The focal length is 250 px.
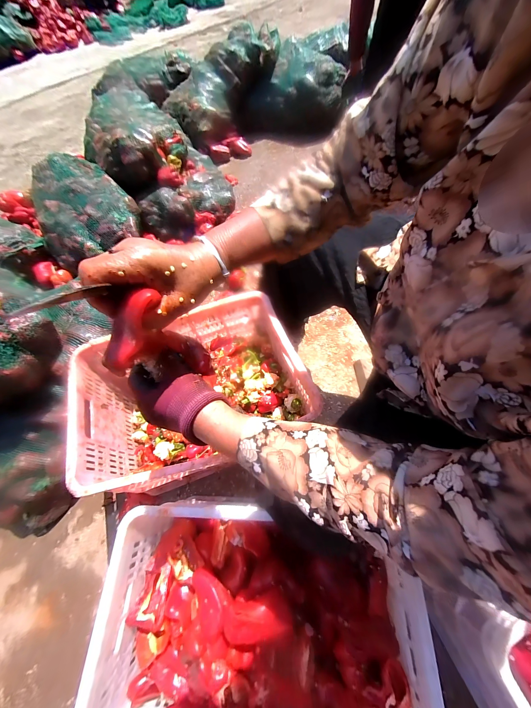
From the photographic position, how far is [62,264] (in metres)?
1.068

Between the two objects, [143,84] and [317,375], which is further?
[143,84]

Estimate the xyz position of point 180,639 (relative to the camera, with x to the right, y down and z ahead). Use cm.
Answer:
(-15.1, 51.0, 44.1)

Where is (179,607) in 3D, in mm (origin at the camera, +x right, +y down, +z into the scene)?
(-159, 468, 456)

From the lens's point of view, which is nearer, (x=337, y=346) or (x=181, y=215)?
(x=337, y=346)

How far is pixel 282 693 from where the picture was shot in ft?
1.282

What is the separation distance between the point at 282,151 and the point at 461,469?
169.0cm

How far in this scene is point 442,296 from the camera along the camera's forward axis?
225 millimetres

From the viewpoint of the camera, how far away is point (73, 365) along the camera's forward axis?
60.0cm

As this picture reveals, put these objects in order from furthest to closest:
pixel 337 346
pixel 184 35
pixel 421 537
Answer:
pixel 184 35
pixel 337 346
pixel 421 537

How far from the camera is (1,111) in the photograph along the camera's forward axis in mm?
1521

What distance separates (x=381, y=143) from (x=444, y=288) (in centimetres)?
14.4

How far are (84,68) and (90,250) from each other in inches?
69.88

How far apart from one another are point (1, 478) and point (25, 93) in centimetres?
229.5

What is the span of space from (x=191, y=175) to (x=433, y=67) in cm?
118.3

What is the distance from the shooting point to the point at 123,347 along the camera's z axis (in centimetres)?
23.3

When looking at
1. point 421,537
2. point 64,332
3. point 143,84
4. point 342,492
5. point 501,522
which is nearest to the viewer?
point 501,522

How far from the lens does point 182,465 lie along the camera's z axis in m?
0.473

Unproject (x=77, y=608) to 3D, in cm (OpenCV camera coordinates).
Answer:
(-47.4, 64.1, 62.2)

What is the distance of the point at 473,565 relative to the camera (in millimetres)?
169

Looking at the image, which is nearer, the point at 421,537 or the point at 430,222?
the point at 421,537

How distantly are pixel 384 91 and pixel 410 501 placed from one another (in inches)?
13.38

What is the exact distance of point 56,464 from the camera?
25.90 inches
